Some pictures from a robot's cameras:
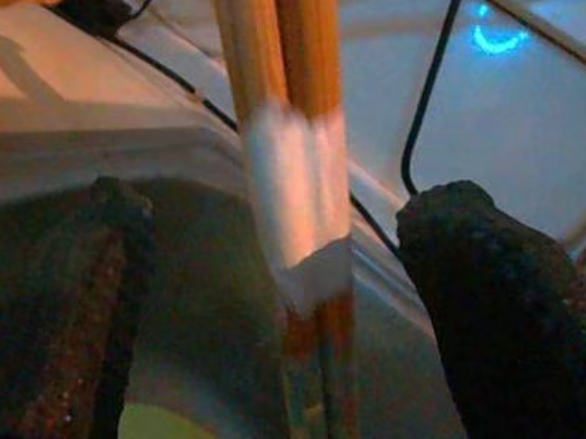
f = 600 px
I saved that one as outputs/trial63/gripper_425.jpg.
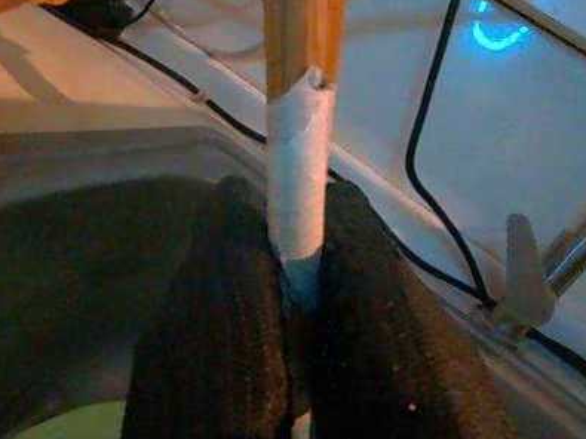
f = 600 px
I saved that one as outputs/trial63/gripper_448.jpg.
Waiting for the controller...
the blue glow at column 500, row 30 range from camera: 17.6 inches
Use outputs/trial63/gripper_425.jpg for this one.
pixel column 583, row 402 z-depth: 2.6 inches
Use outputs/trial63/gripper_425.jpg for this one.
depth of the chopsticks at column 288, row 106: 2.8 inches
